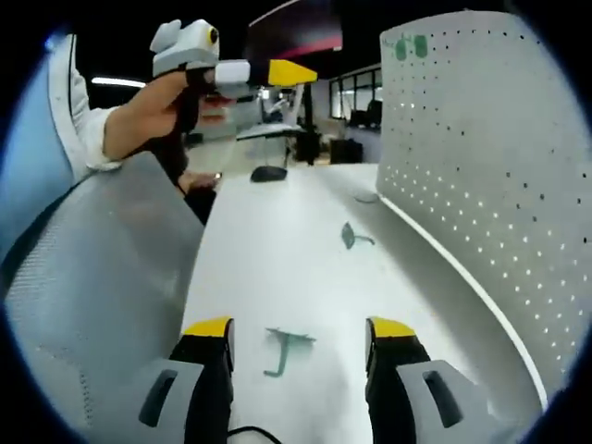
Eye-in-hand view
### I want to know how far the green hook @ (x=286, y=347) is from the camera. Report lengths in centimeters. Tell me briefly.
Relative to the camera, the green hook @ (x=286, y=347) sits at a depth of 15.1 cm.

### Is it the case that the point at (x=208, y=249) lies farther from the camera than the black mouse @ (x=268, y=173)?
no

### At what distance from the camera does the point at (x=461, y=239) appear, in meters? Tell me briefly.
In camera coordinates, the point at (x=461, y=239) has a depth of 0.202 m.

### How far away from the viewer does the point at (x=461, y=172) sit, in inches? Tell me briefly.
Measured from the camera, the point at (x=461, y=172) is 7.2 in away.

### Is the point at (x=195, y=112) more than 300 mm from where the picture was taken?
no

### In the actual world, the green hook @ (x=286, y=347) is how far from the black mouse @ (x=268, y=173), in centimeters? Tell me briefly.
A string stretched from the green hook @ (x=286, y=347) to the black mouse @ (x=268, y=173) would measure 42.2 cm.

